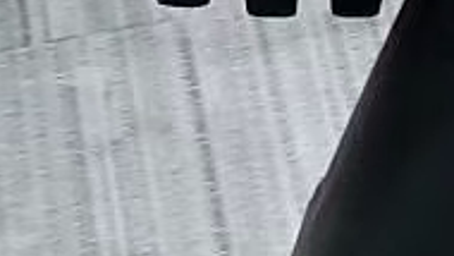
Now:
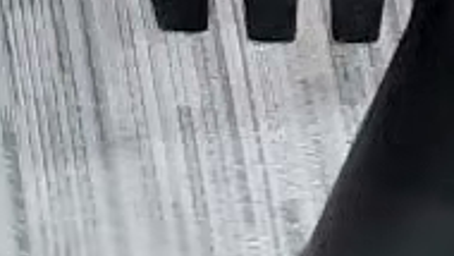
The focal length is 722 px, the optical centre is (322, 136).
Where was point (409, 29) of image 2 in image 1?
on the gripper
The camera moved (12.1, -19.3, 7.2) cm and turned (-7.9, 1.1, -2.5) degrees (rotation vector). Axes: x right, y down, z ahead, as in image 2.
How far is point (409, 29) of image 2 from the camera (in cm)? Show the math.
Match in image 1: it moves with the camera, so can't triangulate
Depth ~ 6.5 cm
